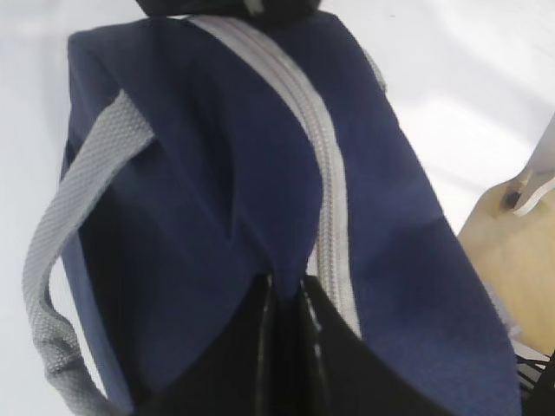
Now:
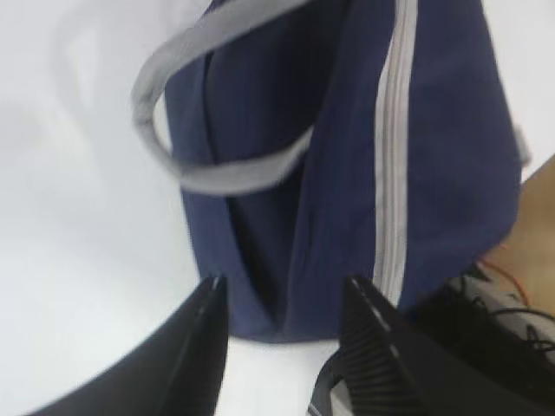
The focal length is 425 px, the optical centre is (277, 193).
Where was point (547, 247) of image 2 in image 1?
[468, 244]
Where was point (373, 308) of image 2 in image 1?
on the gripper
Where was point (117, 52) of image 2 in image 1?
out of view
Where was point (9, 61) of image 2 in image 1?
out of view
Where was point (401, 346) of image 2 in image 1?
on the gripper
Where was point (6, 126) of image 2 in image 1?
out of view
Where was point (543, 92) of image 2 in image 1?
[451, 153]
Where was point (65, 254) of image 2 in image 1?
out of view
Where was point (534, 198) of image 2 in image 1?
hidden
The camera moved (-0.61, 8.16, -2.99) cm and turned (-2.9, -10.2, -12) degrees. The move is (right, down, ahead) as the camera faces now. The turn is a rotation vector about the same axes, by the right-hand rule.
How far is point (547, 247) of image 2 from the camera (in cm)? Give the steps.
Match in image 1: (468, 244)
Lens distortion: small
Without the rotation = (468, 244) rotated by (2.9, 10.2, 12) degrees = (551, 277)
Parallax in y = 277 − 247 = 30 px
Pixels from centre = 277 − 193 = 84 px
Depth = (focal length × move down − pixels from centre × move ahead) / parallax = (425 × 8.16 − 84 × (-2.99)) / 30 = (3468 − (-251.16)) / 30 = 3719.16 / 30 = 124.0 cm
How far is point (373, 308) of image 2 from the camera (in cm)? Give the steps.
Match in image 1: it moves with the camera, so can't triangulate
Depth by eye ≈ 9.5 cm
